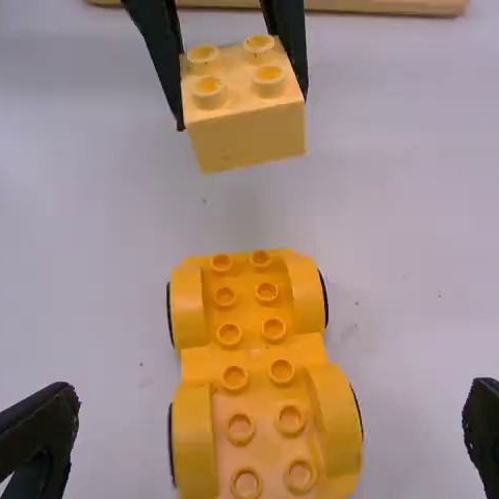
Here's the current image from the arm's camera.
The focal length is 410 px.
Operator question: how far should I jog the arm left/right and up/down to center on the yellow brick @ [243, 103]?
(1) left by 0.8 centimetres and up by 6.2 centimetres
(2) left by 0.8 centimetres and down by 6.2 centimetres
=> (1) left by 0.8 centimetres and up by 6.2 centimetres
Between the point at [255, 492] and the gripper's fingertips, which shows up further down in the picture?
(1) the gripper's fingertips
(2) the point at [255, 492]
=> (2) the point at [255, 492]
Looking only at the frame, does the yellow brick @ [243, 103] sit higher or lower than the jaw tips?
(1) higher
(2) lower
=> (1) higher
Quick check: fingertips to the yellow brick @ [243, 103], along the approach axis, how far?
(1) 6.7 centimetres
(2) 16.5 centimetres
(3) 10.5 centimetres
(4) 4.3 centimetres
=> (4) 4.3 centimetres
